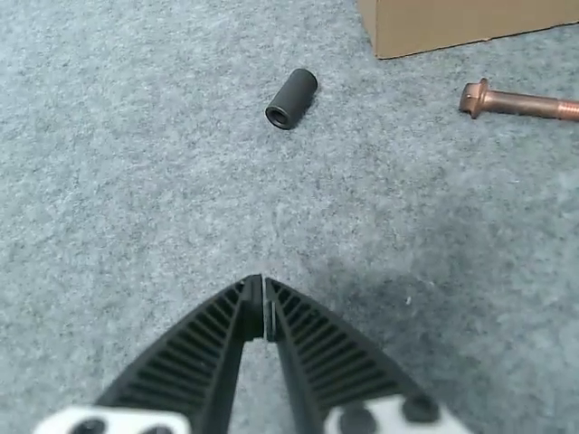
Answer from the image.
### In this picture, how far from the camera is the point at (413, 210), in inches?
6.3 in.

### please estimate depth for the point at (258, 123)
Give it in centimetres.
19.7 cm.

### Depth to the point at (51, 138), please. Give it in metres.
0.211 m.

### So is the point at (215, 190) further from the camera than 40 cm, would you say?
No.

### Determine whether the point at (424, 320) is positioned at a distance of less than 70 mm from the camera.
No.

